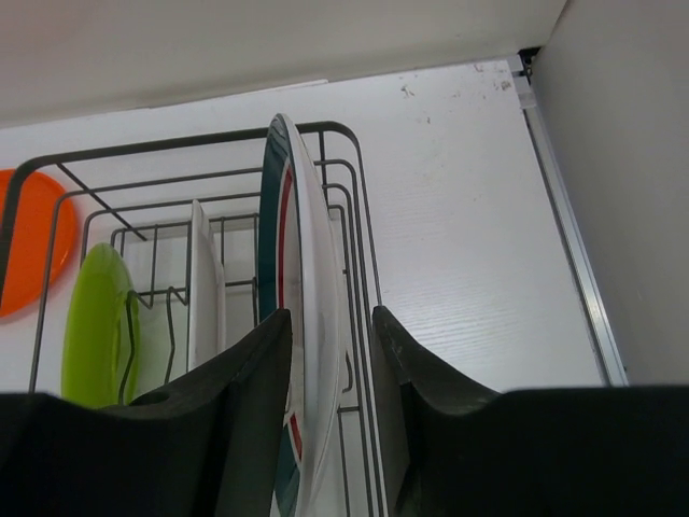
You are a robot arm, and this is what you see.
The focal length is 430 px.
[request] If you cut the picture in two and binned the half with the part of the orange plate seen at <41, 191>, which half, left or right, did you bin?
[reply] Left.
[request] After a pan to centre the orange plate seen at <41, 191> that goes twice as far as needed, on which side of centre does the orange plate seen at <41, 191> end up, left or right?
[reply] Right.
